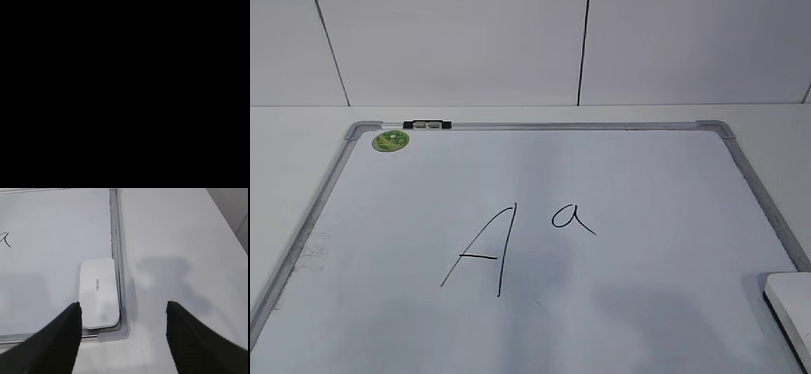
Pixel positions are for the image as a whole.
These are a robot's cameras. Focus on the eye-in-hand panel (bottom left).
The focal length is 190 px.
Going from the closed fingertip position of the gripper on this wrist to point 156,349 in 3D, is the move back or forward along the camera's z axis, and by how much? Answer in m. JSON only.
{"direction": "forward", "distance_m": 0.160}

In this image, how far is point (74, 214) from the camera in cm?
46.6

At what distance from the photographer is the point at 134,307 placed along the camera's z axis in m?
0.318

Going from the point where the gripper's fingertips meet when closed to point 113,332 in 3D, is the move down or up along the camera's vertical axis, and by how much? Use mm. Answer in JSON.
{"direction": "down", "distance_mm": 61}

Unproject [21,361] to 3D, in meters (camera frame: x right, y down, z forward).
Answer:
(-0.035, 0.029, 0.064)

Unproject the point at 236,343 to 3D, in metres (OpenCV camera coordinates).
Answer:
(0.164, 0.103, 0.282)

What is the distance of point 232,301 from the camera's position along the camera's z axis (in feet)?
1.053

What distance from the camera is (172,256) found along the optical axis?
381mm

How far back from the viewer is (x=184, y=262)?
0.370 meters

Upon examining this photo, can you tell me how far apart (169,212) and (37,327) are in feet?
1.234

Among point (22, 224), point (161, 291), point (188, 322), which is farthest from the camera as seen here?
point (22, 224)

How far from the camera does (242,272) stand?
0.355 m

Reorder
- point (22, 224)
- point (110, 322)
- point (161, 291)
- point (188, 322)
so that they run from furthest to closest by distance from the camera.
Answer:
point (22, 224)
point (161, 291)
point (110, 322)
point (188, 322)

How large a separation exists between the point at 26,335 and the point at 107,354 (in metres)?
0.128

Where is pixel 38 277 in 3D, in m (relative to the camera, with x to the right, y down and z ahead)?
(-0.161, 0.006, 0.357)

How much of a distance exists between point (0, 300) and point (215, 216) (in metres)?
0.475

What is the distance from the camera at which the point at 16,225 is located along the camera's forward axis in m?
0.449

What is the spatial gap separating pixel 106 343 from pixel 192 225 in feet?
1.041

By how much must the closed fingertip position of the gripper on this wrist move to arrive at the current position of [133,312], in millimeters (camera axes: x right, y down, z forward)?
(16, 38, 192)

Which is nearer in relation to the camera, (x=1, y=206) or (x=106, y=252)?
(x=106, y=252)

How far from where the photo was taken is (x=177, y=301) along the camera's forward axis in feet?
1.059

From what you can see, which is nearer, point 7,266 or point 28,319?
point 28,319

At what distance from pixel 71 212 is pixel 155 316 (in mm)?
327

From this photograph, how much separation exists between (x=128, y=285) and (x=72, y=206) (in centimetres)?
27.8

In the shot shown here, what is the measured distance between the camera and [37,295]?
0.335 meters

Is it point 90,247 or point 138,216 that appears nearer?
point 90,247

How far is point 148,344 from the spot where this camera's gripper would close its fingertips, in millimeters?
186
